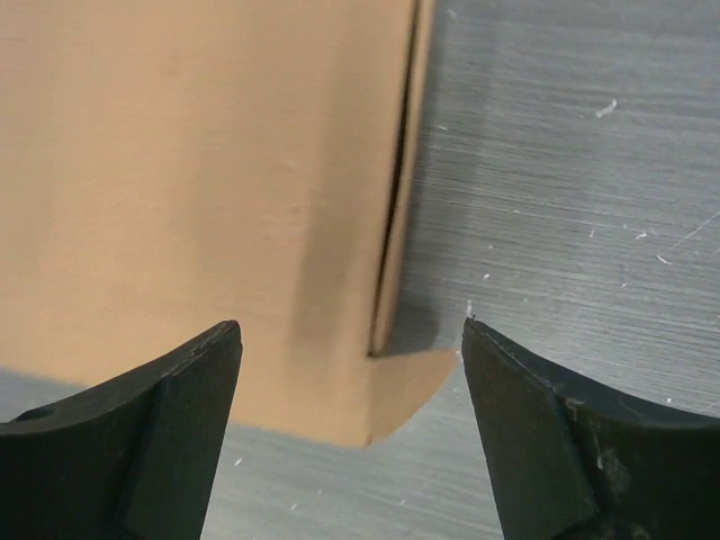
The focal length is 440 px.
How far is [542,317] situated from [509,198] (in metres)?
0.072

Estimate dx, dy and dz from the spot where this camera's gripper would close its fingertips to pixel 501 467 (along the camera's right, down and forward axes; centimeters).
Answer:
(3.9, 3.1, -3.8)

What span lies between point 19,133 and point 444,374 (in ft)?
0.883

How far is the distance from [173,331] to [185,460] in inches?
5.58

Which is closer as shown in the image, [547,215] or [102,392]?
[102,392]

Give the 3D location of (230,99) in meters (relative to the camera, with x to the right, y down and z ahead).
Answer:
(-0.059, -0.083, 0.208)

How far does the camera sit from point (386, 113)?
196mm

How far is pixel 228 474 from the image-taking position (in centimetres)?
30.5

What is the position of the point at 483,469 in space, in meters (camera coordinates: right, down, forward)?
(0.080, 0.121, 0.272)

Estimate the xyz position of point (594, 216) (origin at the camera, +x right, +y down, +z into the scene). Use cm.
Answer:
(13.3, -3.2, 24.3)

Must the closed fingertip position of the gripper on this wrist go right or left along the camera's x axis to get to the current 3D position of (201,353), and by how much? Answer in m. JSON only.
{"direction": "left", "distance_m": 0.037}

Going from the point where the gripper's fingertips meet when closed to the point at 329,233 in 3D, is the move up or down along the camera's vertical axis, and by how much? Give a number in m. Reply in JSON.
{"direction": "up", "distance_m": 0.037}

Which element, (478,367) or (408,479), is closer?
(478,367)

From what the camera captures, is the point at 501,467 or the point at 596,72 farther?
the point at 596,72

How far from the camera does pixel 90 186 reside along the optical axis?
0.750 feet

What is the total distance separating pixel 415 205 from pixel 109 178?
6.53 inches

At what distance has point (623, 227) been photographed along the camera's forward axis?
24.1cm

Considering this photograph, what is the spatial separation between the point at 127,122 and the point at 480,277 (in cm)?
20.7

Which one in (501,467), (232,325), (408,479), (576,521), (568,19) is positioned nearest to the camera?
(576,521)

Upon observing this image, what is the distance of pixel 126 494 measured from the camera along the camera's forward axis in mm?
76

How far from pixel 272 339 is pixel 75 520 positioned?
0.154 m

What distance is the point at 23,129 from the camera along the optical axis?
232 mm

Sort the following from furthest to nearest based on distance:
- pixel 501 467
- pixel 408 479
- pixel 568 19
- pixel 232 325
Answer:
pixel 408 479
pixel 568 19
pixel 232 325
pixel 501 467

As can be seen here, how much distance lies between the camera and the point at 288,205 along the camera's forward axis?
0.210 meters

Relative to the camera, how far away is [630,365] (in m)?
0.249

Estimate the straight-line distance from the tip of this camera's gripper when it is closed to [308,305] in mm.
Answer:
68

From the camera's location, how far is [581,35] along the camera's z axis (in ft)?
0.765
